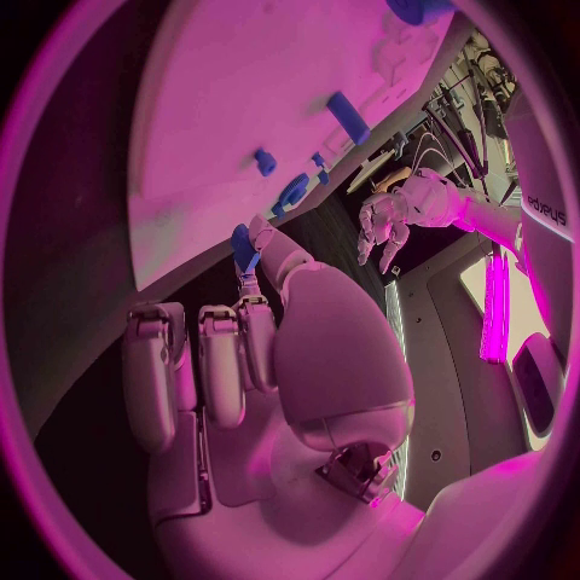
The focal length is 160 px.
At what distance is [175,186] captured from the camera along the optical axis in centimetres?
8.1

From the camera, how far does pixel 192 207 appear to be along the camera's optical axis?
11.3 centimetres

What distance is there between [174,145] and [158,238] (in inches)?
2.97

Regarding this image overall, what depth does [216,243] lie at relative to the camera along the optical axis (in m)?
0.22

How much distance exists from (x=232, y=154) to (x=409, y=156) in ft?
6.13

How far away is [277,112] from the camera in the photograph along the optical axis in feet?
0.27

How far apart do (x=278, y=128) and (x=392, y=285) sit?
3.10m

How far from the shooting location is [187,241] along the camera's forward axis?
0.500 feet

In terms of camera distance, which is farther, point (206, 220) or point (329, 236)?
point (329, 236)

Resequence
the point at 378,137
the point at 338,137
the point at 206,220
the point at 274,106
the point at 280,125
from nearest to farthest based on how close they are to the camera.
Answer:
1. the point at 274,106
2. the point at 280,125
3. the point at 206,220
4. the point at 338,137
5. the point at 378,137

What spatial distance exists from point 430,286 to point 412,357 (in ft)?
3.21

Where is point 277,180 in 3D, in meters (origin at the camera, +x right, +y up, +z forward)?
(-0.010, 0.112, 0.193)

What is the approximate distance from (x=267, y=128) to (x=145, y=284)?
6.82 inches

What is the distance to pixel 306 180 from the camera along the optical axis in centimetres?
24.7

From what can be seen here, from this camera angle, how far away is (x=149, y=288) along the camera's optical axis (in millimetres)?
163

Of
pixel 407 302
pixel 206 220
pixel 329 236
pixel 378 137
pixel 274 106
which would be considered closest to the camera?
pixel 274 106

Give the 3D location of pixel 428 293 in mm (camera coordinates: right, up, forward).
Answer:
(2116, -45, 1863)

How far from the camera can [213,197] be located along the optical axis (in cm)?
12.5

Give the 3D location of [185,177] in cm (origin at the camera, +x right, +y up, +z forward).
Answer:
(-6.1, 5.5, 8.0)

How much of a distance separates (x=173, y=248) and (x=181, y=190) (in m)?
0.07

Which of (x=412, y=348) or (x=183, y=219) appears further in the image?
(x=412, y=348)

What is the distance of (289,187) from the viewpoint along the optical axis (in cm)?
23.8
